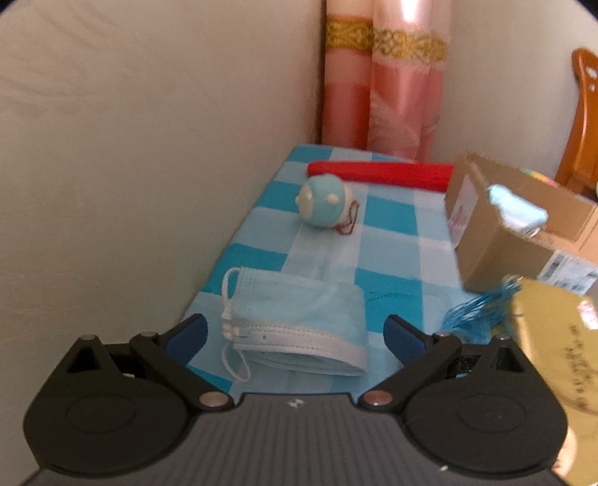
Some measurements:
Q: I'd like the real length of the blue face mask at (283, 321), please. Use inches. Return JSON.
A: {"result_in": 3}
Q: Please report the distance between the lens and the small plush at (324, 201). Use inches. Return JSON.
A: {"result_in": 9}
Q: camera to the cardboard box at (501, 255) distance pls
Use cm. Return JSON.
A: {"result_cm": 16}
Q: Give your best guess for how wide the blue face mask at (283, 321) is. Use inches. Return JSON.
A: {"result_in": 2}
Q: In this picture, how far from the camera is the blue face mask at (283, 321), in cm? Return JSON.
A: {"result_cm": 14}
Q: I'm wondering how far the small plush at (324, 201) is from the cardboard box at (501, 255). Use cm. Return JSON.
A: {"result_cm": 14}
